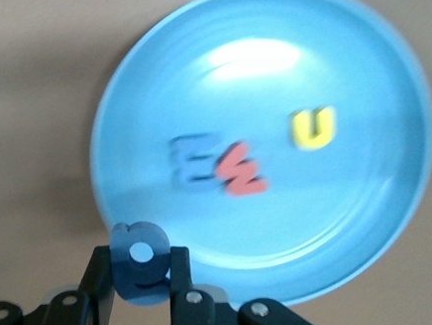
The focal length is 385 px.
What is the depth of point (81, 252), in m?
0.259
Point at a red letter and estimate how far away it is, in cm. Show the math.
Location: (244, 172)
Edge pixels: (226, 151), (250, 194)
Apparent size = sqrt((250 - 226)^2 + (194 - 151)^2) = 49 px
Physical size: about 3.1 cm
Depth = focal length * physical size / apparent size = 385 * 3.1 / 49 = 24.4 cm
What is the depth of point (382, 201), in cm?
23.5
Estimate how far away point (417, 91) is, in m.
0.211
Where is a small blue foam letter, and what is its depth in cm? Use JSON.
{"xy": [140, 262], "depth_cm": 14.8}
